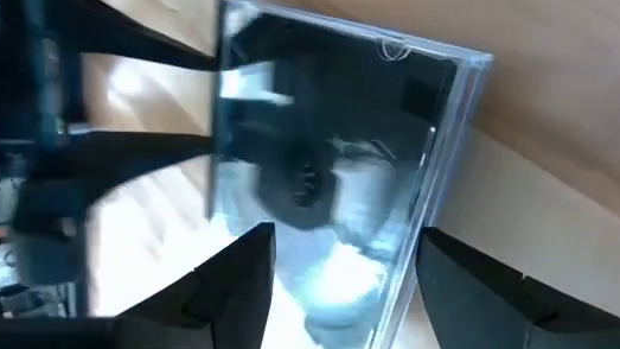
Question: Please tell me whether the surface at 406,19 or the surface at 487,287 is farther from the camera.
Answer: For the surface at 406,19 versus the surface at 487,287, the deeper object is the surface at 406,19.

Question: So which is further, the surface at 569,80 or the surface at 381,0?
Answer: Out of the surface at 569,80 and the surface at 381,0, the one further from the camera is the surface at 381,0.

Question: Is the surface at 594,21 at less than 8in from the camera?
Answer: yes

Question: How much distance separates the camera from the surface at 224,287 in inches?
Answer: From where the picture was taken, the surface at 224,287 is about 2.7in away.

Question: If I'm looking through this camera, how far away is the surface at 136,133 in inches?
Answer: Looking through the camera, the surface at 136,133 is about 7.7in away.

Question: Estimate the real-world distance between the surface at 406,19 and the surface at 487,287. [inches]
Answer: A string stretched from the surface at 406,19 to the surface at 487,287 would measure 3.7in.

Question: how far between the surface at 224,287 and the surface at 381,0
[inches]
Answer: distance from the surface at 224,287 to the surface at 381,0 is roughly 4.5in

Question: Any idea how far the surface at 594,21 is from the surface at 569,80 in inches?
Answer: From the surface at 594,21 to the surface at 569,80 it is 0.6in.

